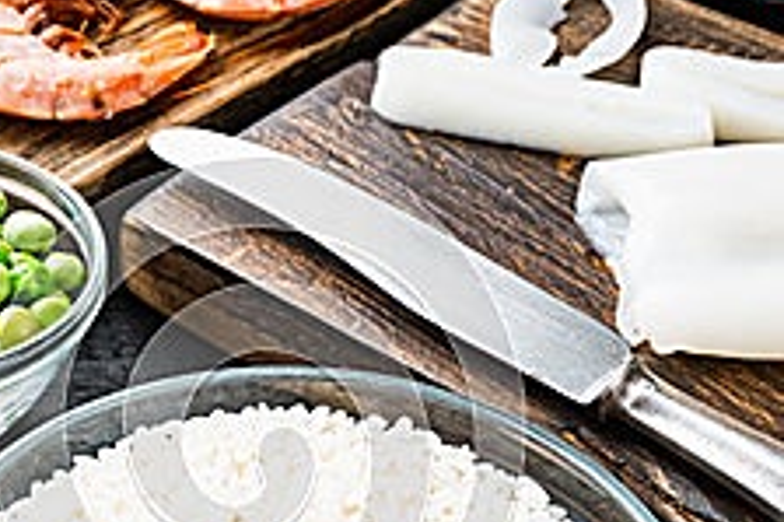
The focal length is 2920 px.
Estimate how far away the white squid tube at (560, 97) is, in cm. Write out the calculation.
Edges: (374, 78), (713, 142)
Physical size ≈ 10.4 cm
Size in pixels = √((713 − 374)² + (142 − 78)²) = 345 px
Distance from the camera = focal length × physical size ÷ size in pixels = 2920 × 10.4 ÷ 345 = 88.0 cm
